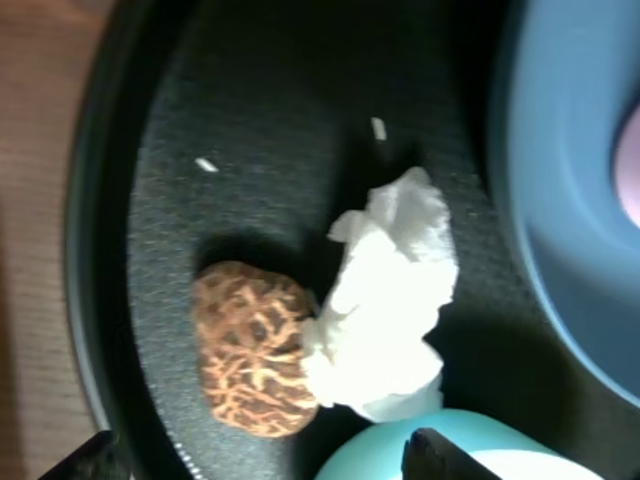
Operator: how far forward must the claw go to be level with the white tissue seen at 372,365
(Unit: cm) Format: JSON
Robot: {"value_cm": 4.9}
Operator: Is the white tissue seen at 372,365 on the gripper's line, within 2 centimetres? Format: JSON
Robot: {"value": false}
